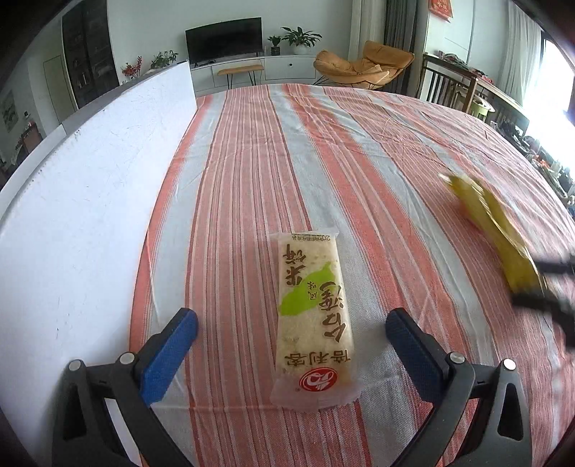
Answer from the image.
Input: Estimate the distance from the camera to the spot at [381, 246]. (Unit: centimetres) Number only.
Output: 13.8
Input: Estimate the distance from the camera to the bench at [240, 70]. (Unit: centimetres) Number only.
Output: 171.7
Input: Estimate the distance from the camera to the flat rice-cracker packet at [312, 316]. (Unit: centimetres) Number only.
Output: 9.3
